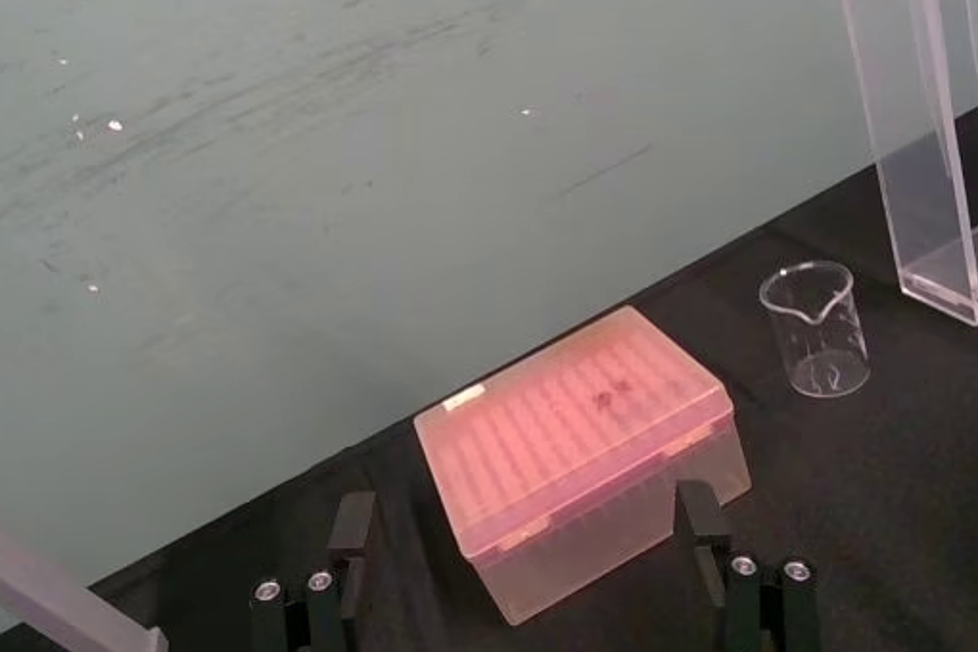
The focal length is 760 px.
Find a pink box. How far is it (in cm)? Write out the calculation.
Position in the image: (572, 445)
Endpoints: (452, 529), (720, 380)
Span in pixels = sqrt((720 - 452)^2 + (529 - 380)^2) = 307 px
True span ≈ 11.5 cm
Distance = focal length * true span / span in pixels = 760 * 11.5 / 307 = 28.5 cm
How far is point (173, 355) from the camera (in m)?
0.631
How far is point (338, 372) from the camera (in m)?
0.680
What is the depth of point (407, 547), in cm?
36.2
